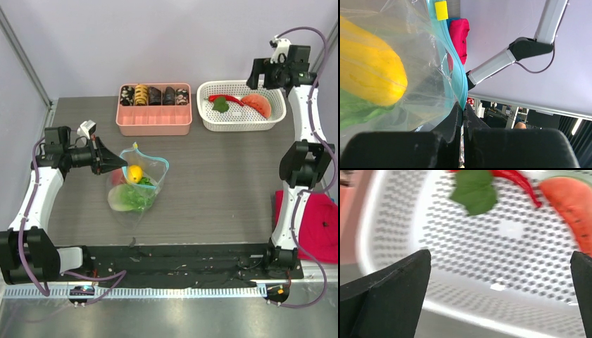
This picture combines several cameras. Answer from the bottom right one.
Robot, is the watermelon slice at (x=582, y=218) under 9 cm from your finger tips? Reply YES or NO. NO.
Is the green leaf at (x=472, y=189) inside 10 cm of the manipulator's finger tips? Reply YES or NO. NO.
